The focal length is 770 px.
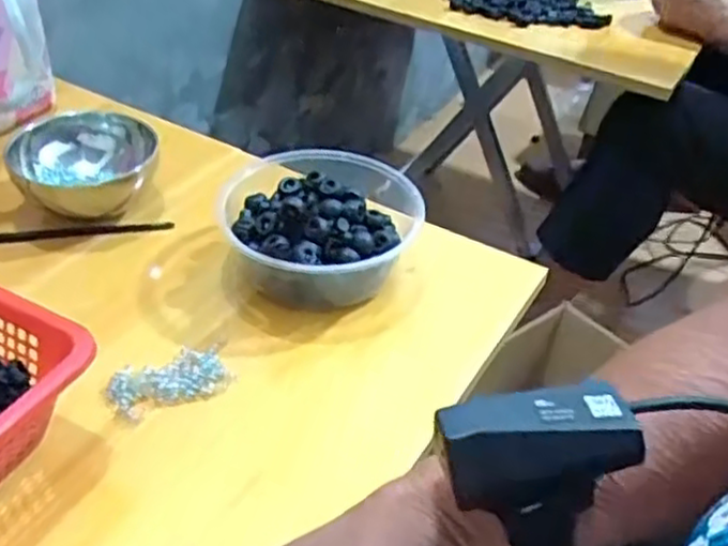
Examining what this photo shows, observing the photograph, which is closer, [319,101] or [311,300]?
[311,300]

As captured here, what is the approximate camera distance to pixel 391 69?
4.422ft

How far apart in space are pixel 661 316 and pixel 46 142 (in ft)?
3.422

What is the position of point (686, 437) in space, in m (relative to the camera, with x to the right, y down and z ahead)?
(0.125, 0.064, 0.298)

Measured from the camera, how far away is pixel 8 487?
0.414 metres

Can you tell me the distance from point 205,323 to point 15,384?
129 mm

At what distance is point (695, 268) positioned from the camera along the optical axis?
141.5 cm

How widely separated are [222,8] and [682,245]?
3.122 feet

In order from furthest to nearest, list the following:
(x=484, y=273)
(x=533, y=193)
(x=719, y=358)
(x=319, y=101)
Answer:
1. (x=533, y=193)
2. (x=319, y=101)
3. (x=484, y=273)
4. (x=719, y=358)

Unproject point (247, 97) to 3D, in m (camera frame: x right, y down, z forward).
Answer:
(-0.174, -0.263, 1.153)

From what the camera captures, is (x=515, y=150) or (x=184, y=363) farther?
(x=515, y=150)

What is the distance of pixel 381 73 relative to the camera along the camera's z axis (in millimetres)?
1357

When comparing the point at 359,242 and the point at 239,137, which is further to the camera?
the point at 239,137

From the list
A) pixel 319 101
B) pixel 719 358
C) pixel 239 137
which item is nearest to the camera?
pixel 719 358

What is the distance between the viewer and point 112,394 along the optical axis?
45.8cm

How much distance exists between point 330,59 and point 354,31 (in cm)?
7.4

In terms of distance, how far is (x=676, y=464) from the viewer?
0.981ft

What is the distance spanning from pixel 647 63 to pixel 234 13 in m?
0.536

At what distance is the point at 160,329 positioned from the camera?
51.1cm

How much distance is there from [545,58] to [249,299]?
56.0cm

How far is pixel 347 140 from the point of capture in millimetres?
1486

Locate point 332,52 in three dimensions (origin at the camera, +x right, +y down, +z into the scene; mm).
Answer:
(-52, -365, 1275)

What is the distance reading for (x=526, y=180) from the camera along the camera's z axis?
1.590m
